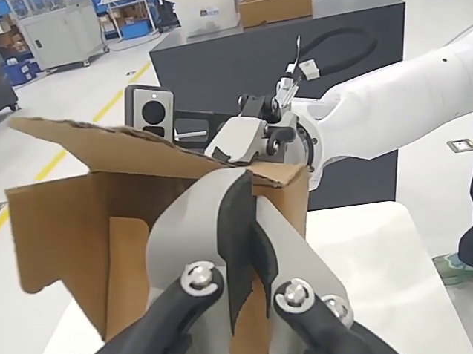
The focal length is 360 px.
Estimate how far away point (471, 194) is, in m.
1.045
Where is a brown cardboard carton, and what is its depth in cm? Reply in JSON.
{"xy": [297, 3], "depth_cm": 100.7}
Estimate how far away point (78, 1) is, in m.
4.958
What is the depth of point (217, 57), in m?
1.047
